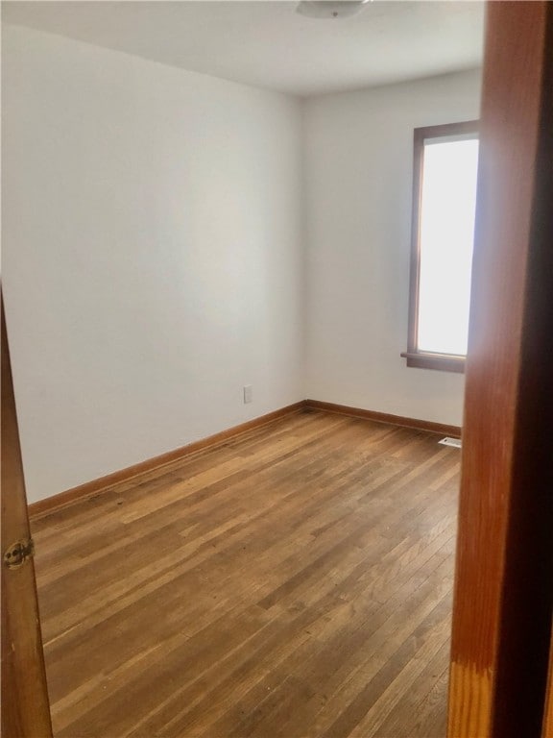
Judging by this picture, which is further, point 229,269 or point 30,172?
point 229,269

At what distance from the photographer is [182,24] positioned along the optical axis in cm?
268

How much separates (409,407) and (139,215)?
233 cm

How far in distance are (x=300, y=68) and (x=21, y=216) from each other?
1842mm

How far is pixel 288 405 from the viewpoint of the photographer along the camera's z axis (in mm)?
4719

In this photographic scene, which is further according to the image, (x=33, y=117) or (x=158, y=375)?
(x=158, y=375)

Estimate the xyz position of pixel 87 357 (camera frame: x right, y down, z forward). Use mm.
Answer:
(-1017, -60, 3182)

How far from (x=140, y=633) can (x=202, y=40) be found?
270 cm

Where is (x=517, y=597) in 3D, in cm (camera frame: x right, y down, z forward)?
(20, 19, 48)

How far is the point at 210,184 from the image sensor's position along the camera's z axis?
374cm

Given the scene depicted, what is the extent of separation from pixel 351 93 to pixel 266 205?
3.20 ft

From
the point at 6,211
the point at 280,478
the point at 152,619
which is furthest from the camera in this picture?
the point at 280,478

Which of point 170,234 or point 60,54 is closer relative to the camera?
point 60,54

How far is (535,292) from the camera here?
42 cm

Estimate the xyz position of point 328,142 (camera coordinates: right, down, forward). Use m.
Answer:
(0.38, -1.66, 4.34)

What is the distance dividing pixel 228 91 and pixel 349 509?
8.78ft

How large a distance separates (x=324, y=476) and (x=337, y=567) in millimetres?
997

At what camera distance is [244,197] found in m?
4.00

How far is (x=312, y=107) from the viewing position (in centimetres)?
436

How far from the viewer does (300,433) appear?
14.0 ft

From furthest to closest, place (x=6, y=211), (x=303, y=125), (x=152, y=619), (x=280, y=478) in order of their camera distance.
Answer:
1. (x=303, y=125)
2. (x=280, y=478)
3. (x=6, y=211)
4. (x=152, y=619)

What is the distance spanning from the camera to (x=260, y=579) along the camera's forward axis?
8.06ft

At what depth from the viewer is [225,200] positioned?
386cm
